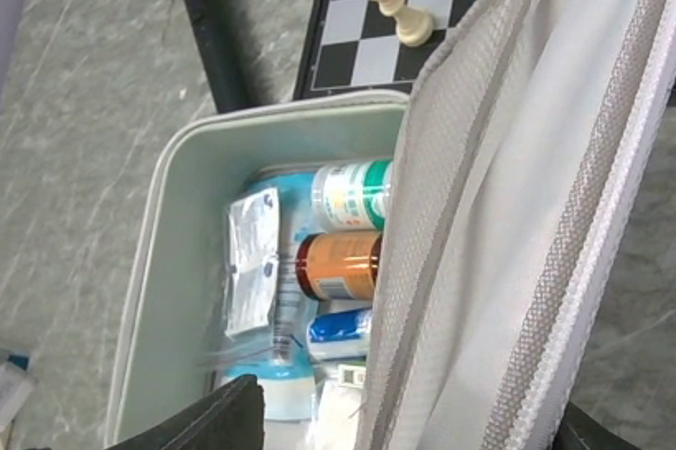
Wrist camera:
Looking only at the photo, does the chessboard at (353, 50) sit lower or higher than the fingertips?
Higher

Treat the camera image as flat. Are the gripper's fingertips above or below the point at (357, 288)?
Below

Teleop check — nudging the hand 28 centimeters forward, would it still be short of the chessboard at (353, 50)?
Yes

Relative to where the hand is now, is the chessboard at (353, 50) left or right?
Left

